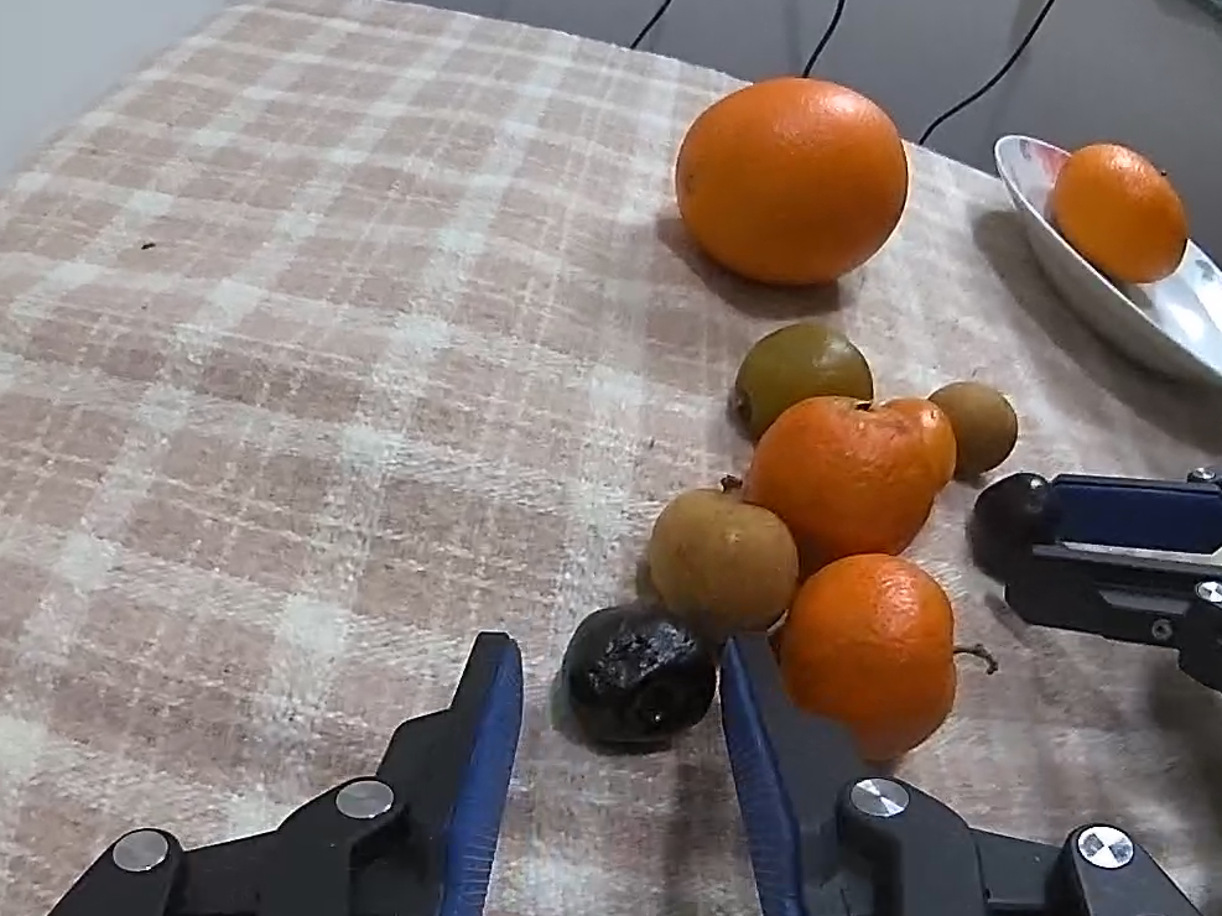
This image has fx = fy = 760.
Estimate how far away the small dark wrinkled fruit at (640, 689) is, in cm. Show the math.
Real size ~ 2.3 cm
Endpoints: (640, 608), (640, 747)
Apparent size = 747 - 608 = 139 px
Depth = focal length * real size / apparent size = 760 * 2.3 / 139 = 12.6 cm
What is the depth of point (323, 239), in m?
0.188
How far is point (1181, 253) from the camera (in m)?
0.280
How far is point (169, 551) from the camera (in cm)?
12.2
